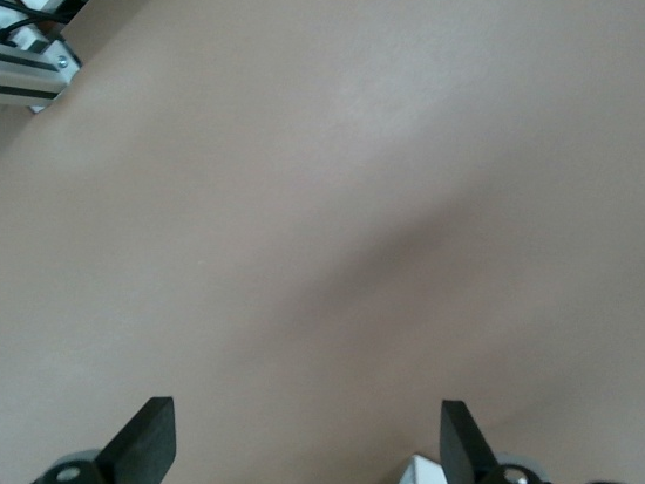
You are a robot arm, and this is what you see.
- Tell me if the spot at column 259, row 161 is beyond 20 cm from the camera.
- Yes
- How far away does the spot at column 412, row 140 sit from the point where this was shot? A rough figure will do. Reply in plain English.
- In this image, the depth of the spot at column 412, row 140 is roughly 45 cm.
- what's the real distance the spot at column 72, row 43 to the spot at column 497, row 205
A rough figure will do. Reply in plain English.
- The straight-line distance between the spot at column 72, row 43 and the spot at column 497, row 205 is 47 cm.
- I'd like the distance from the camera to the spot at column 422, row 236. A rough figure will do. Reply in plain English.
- Along the camera's viewing axis, the spot at column 422, row 236 is 47 cm out.
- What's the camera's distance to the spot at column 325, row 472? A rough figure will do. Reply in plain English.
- In camera coordinates, the spot at column 325, row 472 has a depth of 55 cm.
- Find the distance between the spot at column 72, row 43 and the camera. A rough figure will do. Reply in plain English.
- The spot at column 72, row 43 sits 48 cm from the camera.
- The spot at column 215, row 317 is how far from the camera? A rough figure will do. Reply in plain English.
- The spot at column 215, row 317 appears at a camera distance of 53 cm.
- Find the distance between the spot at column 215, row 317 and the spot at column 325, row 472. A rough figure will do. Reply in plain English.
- The segment joining the spot at column 215, row 317 and the spot at column 325, row 472 has a length of 24 cm.
